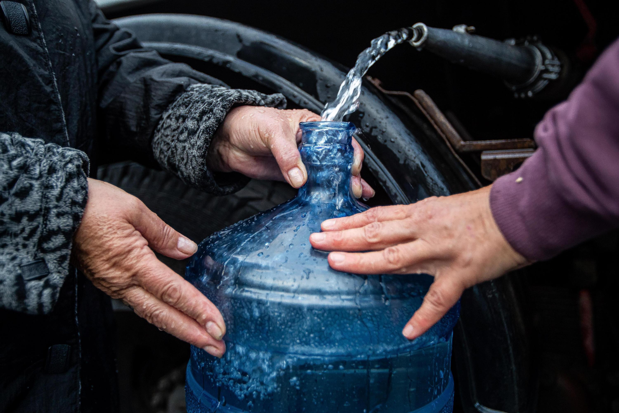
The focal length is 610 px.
Q1. Can you tell how far the purple sweatshirt cuff located at (537,213) is from the camera?
A1. 0.444 m

Q2. need distance the purple sweatshirt cuff located at (537,213) to the metal bracket located at (489,149)
A2. 0.244 m

